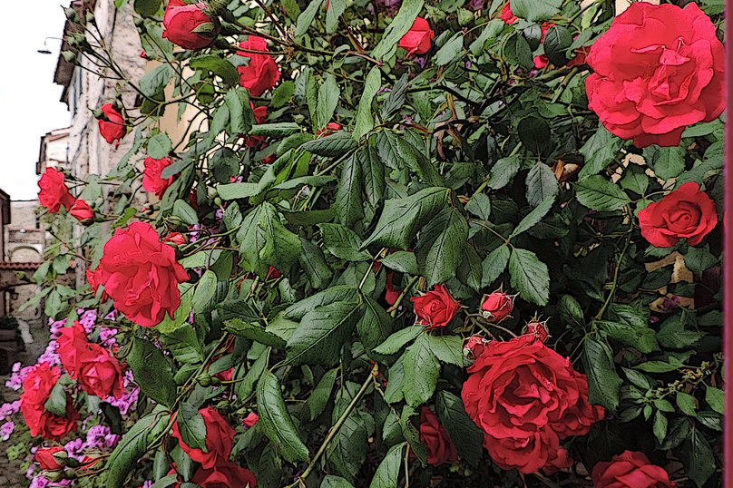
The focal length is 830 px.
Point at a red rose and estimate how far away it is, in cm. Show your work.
Position in the image: (657, 73)
Edge pixels: (613, 133), (700, 10)
Size in pixels = √((700 - 613)² + (133 - 10)²) = 151 px
True size ≈ 10.2 cm
Depth = focal length · true size / size in pixels = 830 · 10.2 / 151 = 56.1 cm
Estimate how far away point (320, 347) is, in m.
0.558
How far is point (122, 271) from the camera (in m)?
0.617
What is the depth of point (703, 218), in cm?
63.8
